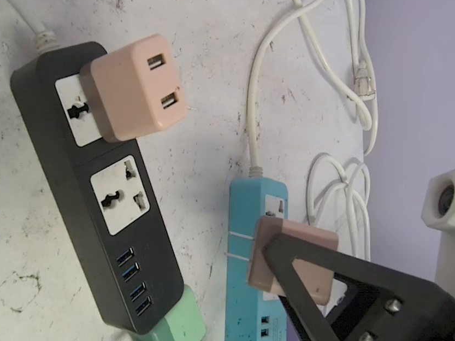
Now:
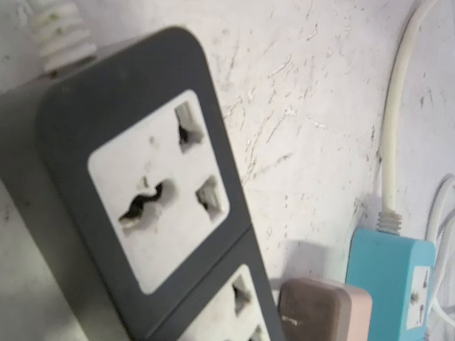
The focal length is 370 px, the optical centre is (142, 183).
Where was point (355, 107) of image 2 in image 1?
[219, 98]
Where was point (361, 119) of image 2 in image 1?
[226, 106]
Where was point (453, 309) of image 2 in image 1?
hidden
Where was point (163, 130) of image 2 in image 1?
[69, 88]
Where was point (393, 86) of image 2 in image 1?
[250, 86]
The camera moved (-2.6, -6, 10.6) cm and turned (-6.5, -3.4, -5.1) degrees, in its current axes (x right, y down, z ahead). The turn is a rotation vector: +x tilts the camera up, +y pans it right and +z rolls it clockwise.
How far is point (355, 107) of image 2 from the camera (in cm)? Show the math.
In image 1: (219, 98)
Lens distortion: small, but non-square pixels can throw off triangulation
Depth ≈ 21.4 cm
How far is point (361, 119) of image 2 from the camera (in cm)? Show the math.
In image 1: (226, 106)
Lens distortion: small, but non-square pixels can throw off triangulation
Depth ≈ 22.1 cm
